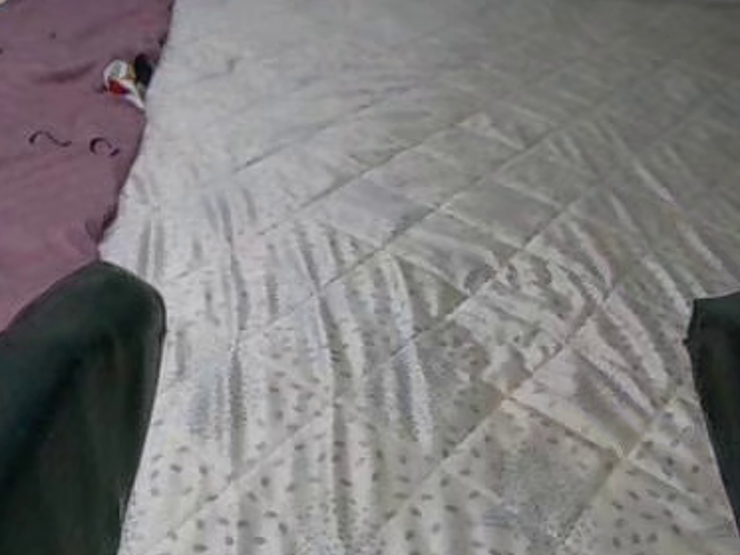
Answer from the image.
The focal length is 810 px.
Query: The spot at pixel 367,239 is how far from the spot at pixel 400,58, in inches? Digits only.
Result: 18
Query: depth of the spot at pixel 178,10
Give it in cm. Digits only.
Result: 117
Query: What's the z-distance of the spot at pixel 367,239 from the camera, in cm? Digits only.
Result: 77
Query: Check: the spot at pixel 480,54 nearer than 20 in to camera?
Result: no
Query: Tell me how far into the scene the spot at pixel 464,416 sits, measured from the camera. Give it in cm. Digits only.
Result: 60
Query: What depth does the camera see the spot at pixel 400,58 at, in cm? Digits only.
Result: 113
